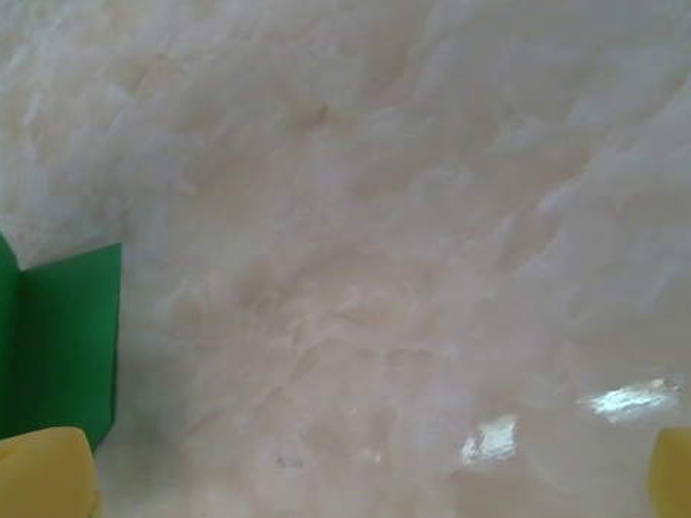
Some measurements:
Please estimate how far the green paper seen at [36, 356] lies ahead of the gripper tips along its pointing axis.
19.5 cm
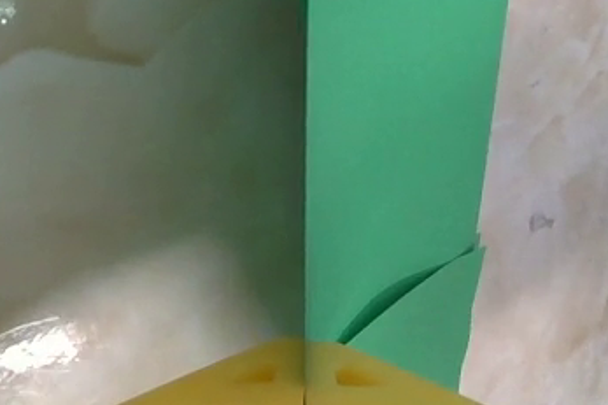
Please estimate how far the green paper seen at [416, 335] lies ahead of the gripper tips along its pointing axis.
3.2 cm
